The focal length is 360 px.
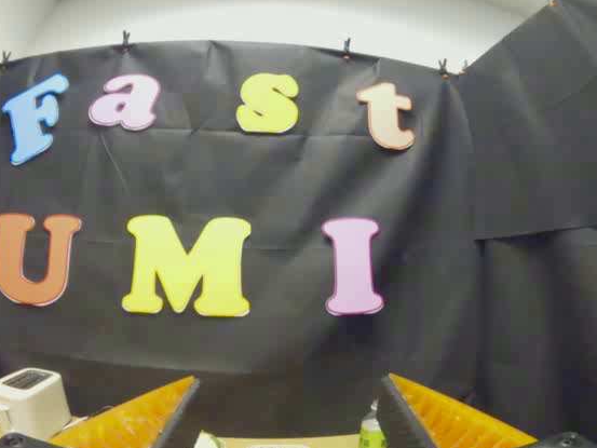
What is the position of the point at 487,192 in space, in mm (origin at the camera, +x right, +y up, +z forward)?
(612, 124, 1015)

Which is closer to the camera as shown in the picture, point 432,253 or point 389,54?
point 432,253

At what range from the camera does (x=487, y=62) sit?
3.409 ft

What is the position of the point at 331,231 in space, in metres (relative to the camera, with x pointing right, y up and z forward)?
(0.098, -0.025, 1.022)

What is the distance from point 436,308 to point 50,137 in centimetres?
142.5

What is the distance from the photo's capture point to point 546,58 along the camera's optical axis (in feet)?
2.337

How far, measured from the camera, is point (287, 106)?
113.7cm

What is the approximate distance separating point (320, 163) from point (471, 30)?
75.75 inches

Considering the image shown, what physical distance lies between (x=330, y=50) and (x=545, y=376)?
1.454 metres

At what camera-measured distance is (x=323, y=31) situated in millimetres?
1622

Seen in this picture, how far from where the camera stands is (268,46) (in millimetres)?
1220

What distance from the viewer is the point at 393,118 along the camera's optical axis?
1.170 metres

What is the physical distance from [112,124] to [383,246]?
99.0 cm

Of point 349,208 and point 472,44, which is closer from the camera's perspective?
point 349,208

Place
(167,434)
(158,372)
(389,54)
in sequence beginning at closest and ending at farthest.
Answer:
(167,434), (158,372), (389,54)

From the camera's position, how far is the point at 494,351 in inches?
33.59

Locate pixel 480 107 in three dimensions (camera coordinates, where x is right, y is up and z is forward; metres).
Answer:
(0.663, 0.492, 1.087)

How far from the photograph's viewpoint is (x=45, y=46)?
4.220 feet

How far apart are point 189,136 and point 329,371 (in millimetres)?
932

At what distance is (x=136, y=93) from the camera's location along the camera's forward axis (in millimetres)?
1062

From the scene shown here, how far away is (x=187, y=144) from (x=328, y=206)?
49.9 centimetres

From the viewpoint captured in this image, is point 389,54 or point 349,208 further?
point 389,54

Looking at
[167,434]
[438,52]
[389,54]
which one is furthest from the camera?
[438,52]
